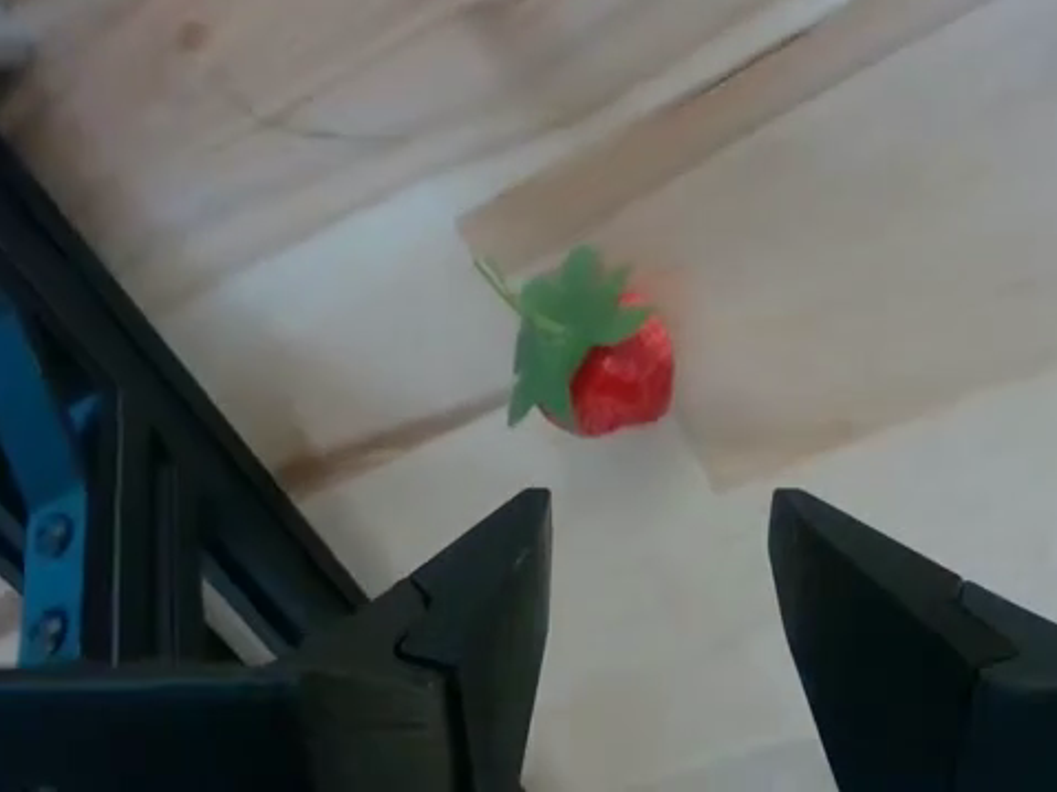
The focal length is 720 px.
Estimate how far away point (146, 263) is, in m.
0.166
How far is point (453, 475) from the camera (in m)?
0.186
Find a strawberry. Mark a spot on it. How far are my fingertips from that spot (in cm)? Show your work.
Where the fingertips would meet: at (676, 527), depth: about 11.0 cm
Strawberry: at (592, 336), depth: about 15.4 cm
Forward = object depth - fingertip depth = 15.4 - 11.0 = 4.4 cm
Right of the fingertips: about -1.4 cm
Down from the fingertips: about -3.3 cm
Straight-line distance = sqrt(forward^2 + right^2 + down^2) = sqrt(4.4^2 + (-1.4)^2 + (-3.3)^2) = 5.7 cm
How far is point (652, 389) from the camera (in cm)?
15.8
